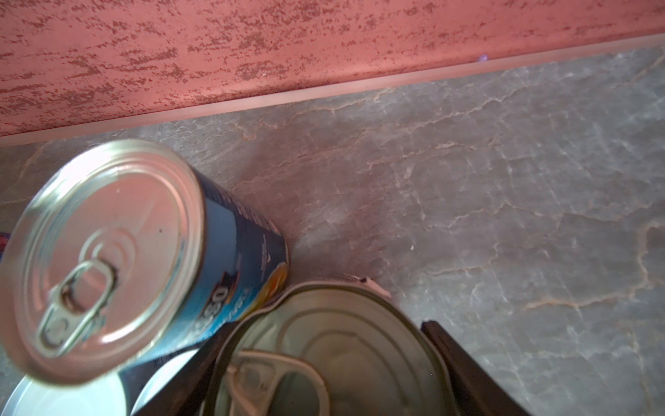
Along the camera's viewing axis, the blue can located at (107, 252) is 9 cm out.
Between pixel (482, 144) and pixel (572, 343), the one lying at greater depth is pixel (482, 144).
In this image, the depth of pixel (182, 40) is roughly 21 cm.
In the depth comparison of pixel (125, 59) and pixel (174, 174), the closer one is pixel (174, 174).
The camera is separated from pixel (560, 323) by 16 cm.
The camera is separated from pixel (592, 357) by 15 cm.
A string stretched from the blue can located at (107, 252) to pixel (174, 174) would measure 4 cm.
